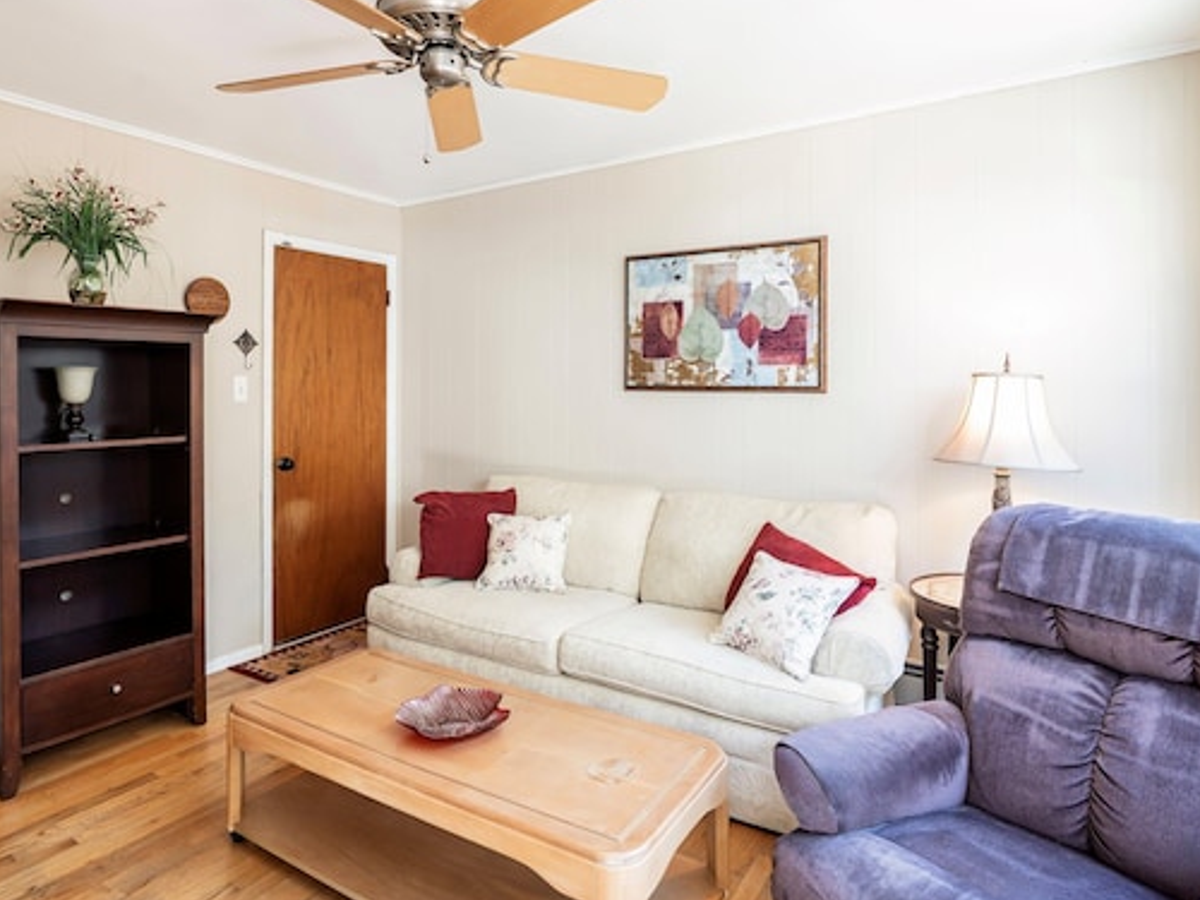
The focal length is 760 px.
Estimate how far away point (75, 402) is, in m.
2.807
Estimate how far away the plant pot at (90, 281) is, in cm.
271.5
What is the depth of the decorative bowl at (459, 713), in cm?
208.2
